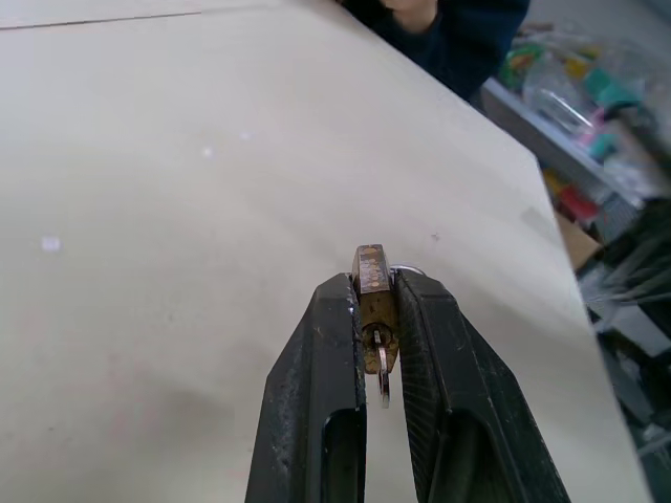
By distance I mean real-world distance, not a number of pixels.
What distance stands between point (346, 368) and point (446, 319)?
0.020 m

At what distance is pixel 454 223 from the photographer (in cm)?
26.7

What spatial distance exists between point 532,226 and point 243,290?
29.8cm

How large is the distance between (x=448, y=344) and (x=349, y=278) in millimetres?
33

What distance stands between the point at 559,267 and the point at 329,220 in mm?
228

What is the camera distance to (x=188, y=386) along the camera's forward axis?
0.107m

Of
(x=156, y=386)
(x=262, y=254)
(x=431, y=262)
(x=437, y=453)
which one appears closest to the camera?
(x=437, y=453)

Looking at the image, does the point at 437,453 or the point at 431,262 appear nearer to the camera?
the point at 437,453

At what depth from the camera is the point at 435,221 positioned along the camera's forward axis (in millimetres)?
254

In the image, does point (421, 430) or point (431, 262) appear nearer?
point (421, 430)

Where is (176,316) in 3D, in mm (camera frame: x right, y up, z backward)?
(-46, -19, -120)

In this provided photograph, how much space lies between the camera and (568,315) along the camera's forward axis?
0.271 m

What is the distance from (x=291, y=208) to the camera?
181 millimetres

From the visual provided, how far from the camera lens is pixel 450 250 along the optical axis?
23.8cm

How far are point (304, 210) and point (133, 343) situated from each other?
3.80 inches

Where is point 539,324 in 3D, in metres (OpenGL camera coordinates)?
(0.118, -0.041, -0.238)

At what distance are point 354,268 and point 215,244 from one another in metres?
0.060

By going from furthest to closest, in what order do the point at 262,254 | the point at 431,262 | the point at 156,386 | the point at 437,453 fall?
the point at 431,262
the point at 262,254
the point at 156,386
the point at 437,453

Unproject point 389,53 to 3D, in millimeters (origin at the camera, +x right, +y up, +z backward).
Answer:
(61, 227, -466)

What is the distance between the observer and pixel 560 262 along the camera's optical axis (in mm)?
336

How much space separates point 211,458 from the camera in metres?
0.096

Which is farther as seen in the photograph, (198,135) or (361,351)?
(198,135)

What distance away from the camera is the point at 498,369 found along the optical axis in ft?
0.220
